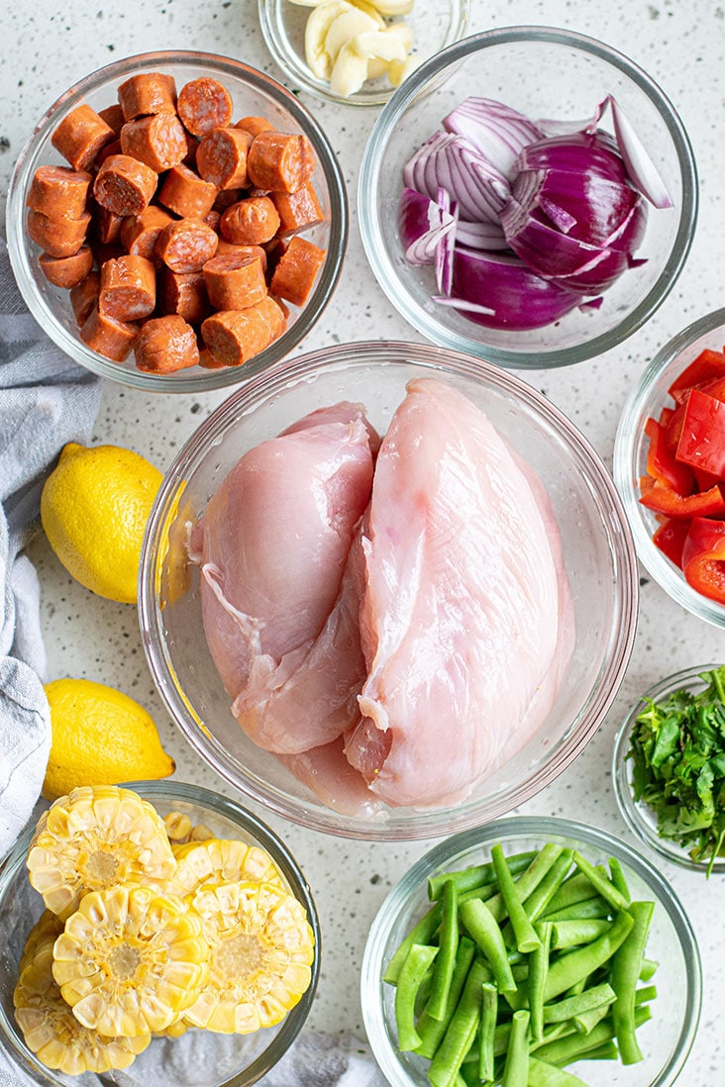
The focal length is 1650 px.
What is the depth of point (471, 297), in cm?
74.3
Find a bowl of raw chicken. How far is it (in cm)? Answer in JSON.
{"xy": [387, 589], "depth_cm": 59.7}
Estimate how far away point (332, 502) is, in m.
0.628
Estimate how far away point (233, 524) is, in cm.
63.3
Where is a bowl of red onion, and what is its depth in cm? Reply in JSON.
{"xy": [527, 196], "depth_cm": 71.9}
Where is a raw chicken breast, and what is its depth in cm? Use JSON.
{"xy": [450, 603], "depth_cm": 60.8}
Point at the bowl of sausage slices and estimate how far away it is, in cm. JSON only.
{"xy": [177, 222], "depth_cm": 69.6}
